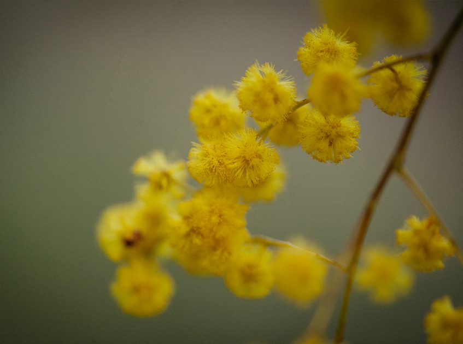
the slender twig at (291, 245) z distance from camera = 53 mm.
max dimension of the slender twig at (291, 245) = 12 mm.
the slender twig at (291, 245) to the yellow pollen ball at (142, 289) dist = 21 mm.
